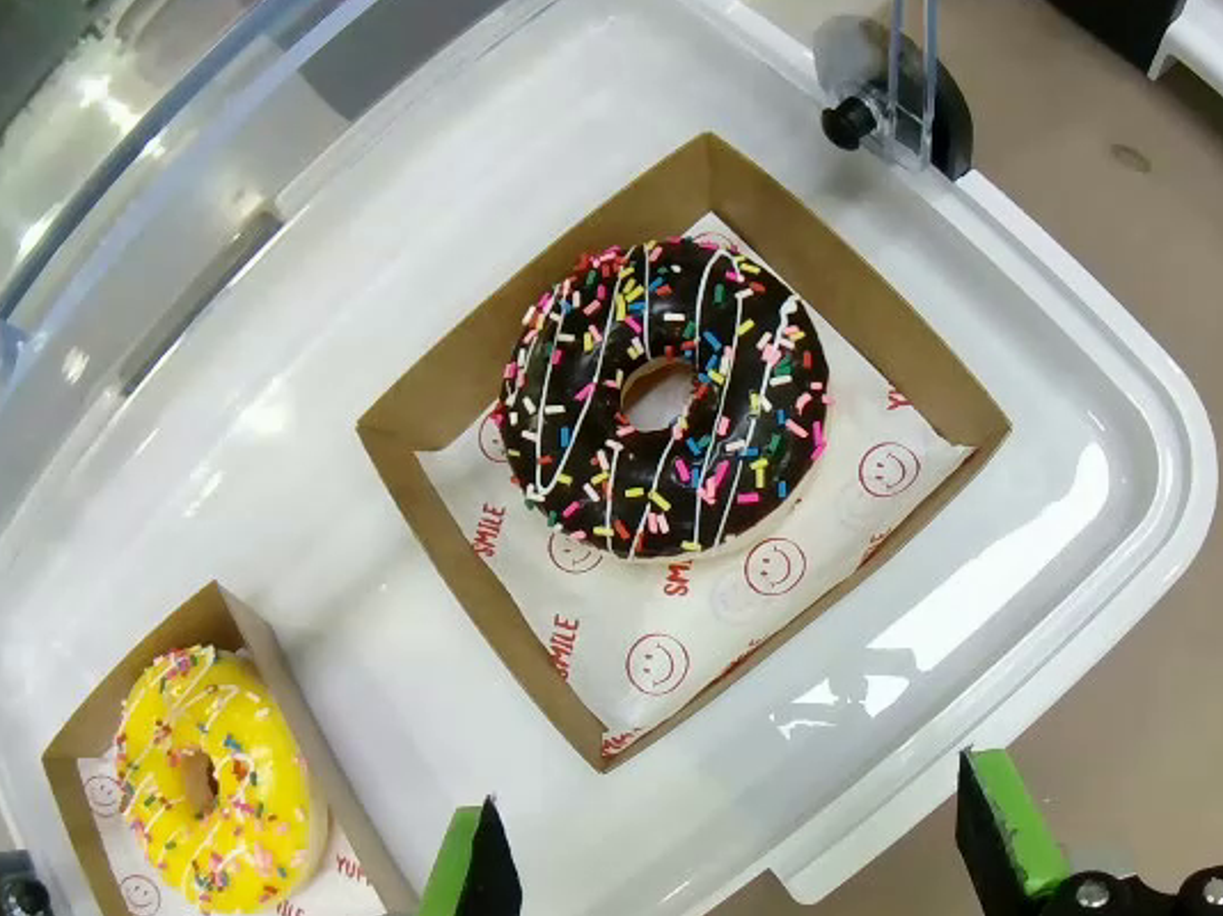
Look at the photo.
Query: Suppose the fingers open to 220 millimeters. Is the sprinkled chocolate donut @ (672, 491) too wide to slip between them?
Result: no
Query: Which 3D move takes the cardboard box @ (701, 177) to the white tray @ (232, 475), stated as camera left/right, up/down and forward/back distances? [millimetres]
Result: 179 millimeters to the left / 89 millimeters down / 41 millimeters forward
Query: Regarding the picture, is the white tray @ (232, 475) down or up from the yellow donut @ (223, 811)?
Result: up
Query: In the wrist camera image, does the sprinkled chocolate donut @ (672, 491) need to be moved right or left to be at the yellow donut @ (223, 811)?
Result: left
